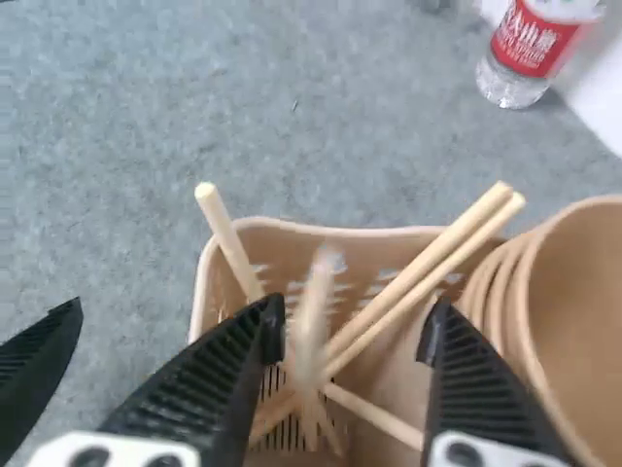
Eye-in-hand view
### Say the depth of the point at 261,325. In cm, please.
Around 11.5 cm

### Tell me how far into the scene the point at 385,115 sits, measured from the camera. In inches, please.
Around 14.9 in

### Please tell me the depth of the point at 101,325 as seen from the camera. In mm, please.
Around 279 mm

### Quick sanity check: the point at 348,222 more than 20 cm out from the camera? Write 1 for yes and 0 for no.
1

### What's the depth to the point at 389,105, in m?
Around 0.385 m

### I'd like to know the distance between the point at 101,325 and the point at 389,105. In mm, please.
Around 284 mm

